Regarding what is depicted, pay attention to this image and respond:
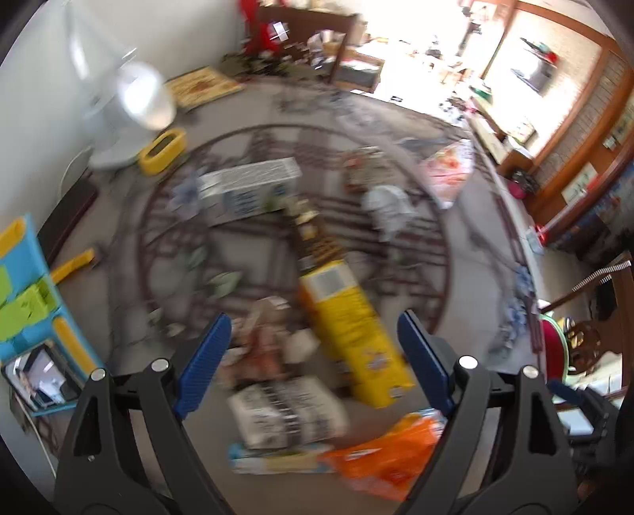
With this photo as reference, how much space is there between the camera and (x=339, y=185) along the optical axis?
34.7cm

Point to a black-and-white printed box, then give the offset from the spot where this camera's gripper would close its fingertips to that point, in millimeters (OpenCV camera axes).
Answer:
(285, 412), offset (-22, 91, 25)

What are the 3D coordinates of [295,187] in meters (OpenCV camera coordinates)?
(-0.024, -0.072, 0.283)

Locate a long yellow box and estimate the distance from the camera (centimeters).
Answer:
(353, 329), 18.7 centimeters

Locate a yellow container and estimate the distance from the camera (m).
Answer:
(163,149), 0.301 m

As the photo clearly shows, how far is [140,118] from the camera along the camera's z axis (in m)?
0.277

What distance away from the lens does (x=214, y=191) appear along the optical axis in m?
0.241

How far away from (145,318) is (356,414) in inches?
9.58

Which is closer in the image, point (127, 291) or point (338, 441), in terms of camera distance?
point (338, 441)

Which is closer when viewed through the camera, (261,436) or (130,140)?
(261,436)

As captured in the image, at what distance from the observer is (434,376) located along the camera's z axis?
0.073 metres

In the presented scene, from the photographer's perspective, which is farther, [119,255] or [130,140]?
[130,140]

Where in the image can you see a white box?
(250, 186)

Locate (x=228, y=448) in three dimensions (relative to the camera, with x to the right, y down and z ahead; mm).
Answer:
(-83, 191, 164)

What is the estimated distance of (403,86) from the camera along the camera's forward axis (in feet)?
8.662

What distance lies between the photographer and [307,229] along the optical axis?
282mm

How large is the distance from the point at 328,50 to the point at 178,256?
2.032 meters

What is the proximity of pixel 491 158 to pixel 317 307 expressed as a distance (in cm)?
299.7

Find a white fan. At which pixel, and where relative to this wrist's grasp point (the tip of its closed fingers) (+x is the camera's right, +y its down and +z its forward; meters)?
(131, 107), offset (-0.290, -0.257, 0.121)

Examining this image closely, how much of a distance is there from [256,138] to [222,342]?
1.194 ft

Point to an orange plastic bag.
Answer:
(392, 456)

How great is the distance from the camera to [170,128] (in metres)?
0.368

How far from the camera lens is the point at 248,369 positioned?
7.14 inches
